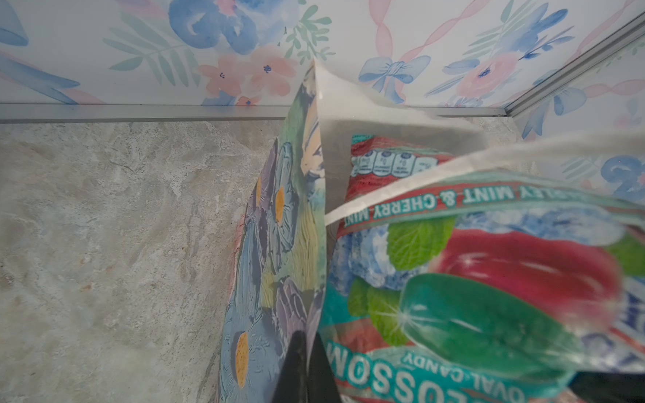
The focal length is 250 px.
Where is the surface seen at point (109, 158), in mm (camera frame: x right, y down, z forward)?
(-275, -51, 301)

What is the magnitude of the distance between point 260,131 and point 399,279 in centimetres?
36.0

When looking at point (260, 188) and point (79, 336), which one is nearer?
point (260, 188)

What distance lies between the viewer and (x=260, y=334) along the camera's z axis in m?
0.126

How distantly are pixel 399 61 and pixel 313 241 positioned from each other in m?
0.462

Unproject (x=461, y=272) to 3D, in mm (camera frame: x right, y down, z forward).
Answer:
(47, 22, 85)

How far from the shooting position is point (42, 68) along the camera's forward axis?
0.270 meters

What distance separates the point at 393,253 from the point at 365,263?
0.011m

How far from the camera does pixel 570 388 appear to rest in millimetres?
78

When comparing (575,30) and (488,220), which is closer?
(488,220)

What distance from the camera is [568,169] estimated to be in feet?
2.231

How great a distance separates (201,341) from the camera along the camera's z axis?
279 millimetres

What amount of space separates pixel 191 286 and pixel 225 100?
27.5 cm

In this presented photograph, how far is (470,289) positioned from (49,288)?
376mm

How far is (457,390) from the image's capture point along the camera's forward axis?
7.8 centimetres

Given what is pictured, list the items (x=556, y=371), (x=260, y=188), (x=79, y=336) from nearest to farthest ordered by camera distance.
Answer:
1. (x=556, y=371)
2. (x=260, y=188)
3. (x=79, y=336)

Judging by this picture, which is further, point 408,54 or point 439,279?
point 408,54

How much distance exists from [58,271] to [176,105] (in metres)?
0.251

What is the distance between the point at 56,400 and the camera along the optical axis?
0.219 meters

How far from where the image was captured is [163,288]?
28.0 cm

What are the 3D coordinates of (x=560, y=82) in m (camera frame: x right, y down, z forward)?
(0.599, -0.282, 0.659)

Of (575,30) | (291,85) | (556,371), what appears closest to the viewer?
(556,371)

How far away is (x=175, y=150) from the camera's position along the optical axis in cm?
33.6
